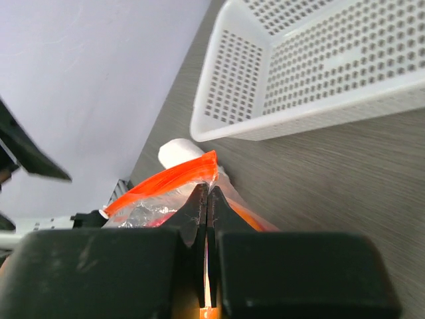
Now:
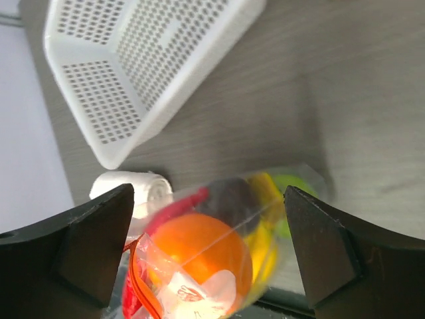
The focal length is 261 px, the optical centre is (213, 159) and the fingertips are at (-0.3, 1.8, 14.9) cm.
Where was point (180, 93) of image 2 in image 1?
[311, 117]
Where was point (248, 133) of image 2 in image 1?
[347, 207]
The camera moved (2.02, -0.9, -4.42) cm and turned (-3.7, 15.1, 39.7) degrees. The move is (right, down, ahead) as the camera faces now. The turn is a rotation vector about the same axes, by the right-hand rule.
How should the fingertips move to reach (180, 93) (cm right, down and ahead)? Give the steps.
Same point in image 1: (311, 117)
Lens distortion: small
Corrected for the turn = (311, 117) rotated by (3.7, -15.1, -39.7) degrees = (191, 74)
Parallax in y = 74 - 93 = -19 px
Pixels from centre = 74 - 159 = -85 px
Depth = (focal length · move down - pixels from centre · move ahead) / parallax = (261 · (-0.9) - (-85) · (-4.42)) / (-19) = (-234.9 - 375.7) / (-19) = -610.6 / (-19) = 32.1 cm
Right of the camera = (x - centre x) · depth / focal length = (180 - 213) · 32.1 / 261 = -4.1 cm
Down from the camera = (y - centre y) · depth / focal length = (93 - 159) · 32.1 / 261 = -8.1 cm
Offset = (right, down, depth) - fingertips = (-4.1, -8.1, 32.1) - (-0.3, 1.8, 14.9) = (-3.8, -9.9, 17.2) cm
Would the fingertips close on that exact spot? no
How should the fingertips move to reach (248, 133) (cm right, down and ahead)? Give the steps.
Same point in image 1: (347, 207)
Lens distortion: small, but there's too little parallax to triangulate reliably
Depth by eye ≈ 34.9 cm
Right of the camera = (x - centre x) · depth / focal length = (248 - 213) · 34.9 / 261 = 4.7 cm
Down from the camera = (y - centre y) · depth / focal length = (133 - 159) · 34.9 / 261 = -3.5 cm
Offset = (right, down, depth) - fingertips = (4.7, -3.5, 34.9) - (-0.3, 1.8, 14.9) = (5.0, -5.3, 20.0) cm
Would the fingertips close on that exact spot? no
